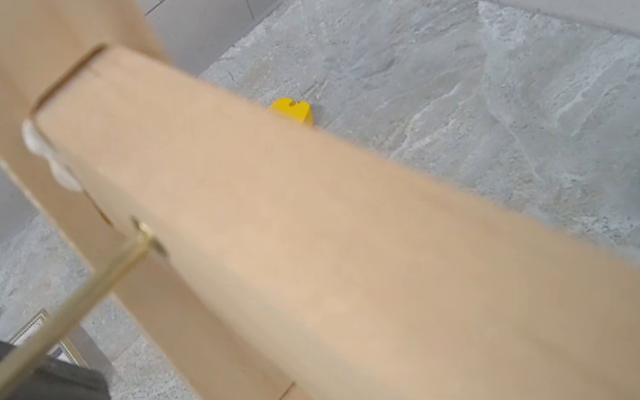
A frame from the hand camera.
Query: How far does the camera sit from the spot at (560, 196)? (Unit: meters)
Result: 0.381 meters
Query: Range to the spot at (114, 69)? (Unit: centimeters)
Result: 7.2 centimeters
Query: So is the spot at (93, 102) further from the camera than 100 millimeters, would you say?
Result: no
